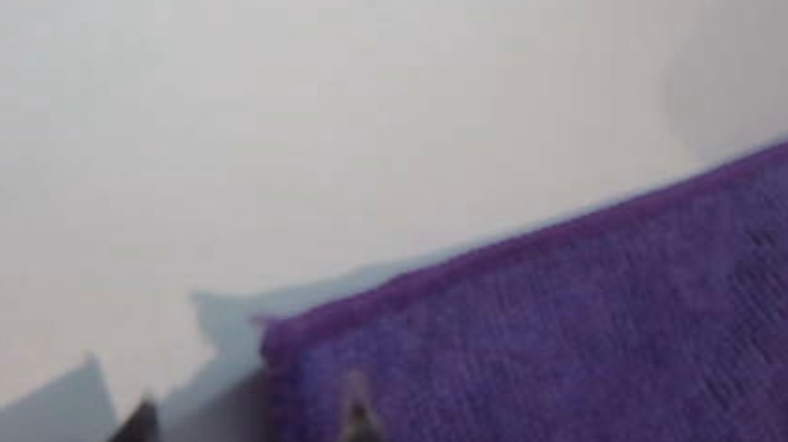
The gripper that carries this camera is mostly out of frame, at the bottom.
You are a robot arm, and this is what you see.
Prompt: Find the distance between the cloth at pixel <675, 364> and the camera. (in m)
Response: 0.160 meters.

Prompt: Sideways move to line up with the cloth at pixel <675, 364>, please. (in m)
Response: Right: 0.073 meters.

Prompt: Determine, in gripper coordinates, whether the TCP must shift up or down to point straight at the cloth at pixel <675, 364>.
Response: Down.

